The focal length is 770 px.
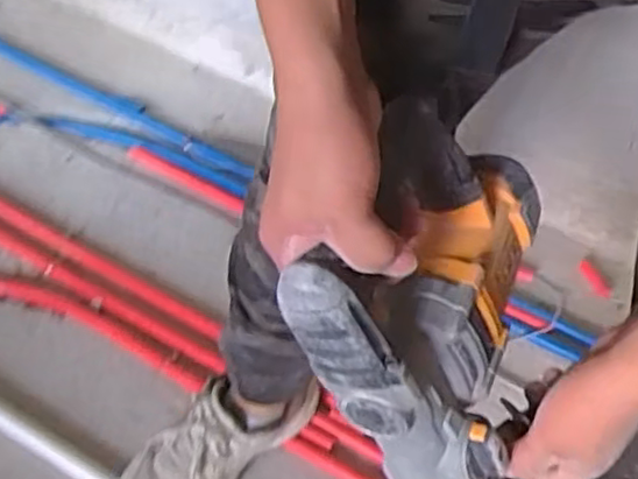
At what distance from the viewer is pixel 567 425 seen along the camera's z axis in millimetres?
483

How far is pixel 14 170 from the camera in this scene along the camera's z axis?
4.240ft

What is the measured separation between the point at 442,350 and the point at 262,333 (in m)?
0.327

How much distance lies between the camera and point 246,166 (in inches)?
52.37

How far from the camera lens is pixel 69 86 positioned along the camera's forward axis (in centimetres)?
147.6

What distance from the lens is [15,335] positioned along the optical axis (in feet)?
3.543

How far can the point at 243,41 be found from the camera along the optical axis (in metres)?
1.441

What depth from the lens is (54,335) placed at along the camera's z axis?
1088 millimetres

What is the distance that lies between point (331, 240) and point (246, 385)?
0.477 m

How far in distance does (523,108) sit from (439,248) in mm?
619

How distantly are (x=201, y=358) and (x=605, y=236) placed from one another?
0.686 meters

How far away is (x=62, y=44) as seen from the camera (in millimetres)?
1558

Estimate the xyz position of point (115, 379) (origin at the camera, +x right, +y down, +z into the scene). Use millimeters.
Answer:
(-278, 193, 1047)

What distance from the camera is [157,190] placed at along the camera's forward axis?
1285 millimetres

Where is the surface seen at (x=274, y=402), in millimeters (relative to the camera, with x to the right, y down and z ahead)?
(-50, 185, 857)

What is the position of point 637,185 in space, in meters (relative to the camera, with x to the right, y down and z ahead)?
(0.526, -0.085, 1.288)
